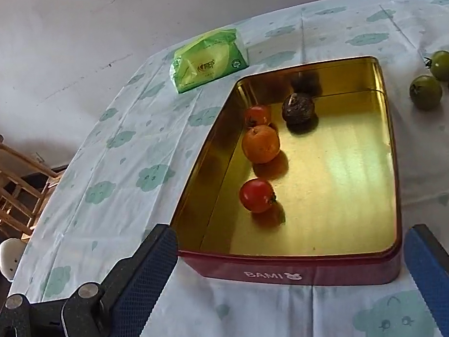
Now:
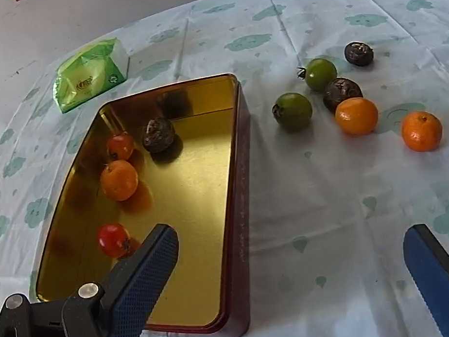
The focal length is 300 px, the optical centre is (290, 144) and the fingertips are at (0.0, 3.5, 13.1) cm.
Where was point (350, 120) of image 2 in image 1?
out of view
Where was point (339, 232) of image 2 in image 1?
out of view
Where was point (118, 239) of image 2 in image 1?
[265, 194]
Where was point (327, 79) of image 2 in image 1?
out of view
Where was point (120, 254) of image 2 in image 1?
[263, 208]
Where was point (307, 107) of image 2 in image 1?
[438, 88]
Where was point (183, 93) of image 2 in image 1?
[316, 75]
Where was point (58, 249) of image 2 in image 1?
[188, 207]
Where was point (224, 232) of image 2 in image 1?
[394, 178]
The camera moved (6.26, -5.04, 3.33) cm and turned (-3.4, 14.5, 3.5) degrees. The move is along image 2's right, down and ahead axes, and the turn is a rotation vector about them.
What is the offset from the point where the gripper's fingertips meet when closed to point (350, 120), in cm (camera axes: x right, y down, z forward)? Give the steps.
In image 1: out of view, so can't triangulate
Estimated depth ≈ 26.5 cm
Right of the camera = (x − centre x) × depth / focal length = (350 − 290) × 26.5 / 300 = 5.3 cm
Down from the camera = (y − centre y) × depth / focal length = (120 − 144) × 26.5 / 300 = -2.1 cm
From the fingertips = (right, down, depth) − fingertips = (5.3, -2.1, 26.5) − (0.0, 3.5, 13.1) = (5.3, -5.6, 13.4) cm
Between the fingers? no
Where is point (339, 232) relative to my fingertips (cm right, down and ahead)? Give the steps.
In image 1: out of view, so can't triangulate
Estimated depth ≈ 22.0 cm
Right of the camera ≈ 3.8 cm
Down from the camera ≈ 6.7 cm
From the fingertips = (right, down, depth) − fingertips = (3.8, 6.7, 22.0) − (0.0, 3.5, 13.1) = (3.8, 3.2, 8.9) cm
Between the fingers? no
